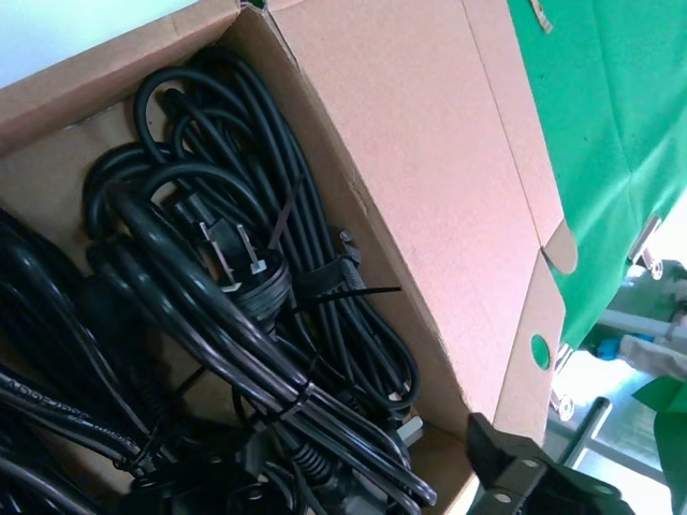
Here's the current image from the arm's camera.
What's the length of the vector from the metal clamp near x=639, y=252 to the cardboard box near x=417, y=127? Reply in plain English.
The metal clamp near x=639, y=252 and the cardboard box near x=417, y=127 are 39.2 centimetres apart.

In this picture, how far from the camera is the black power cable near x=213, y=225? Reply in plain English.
The range from the camera to the black power cable near x=213, y=225 is 16.9 centimetres.

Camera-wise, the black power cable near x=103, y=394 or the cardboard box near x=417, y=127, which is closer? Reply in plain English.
Of the black power cable near x=103, y=394 and the cardboard box near x=417, y=127, the one in front from the camera's view is the black power cable.

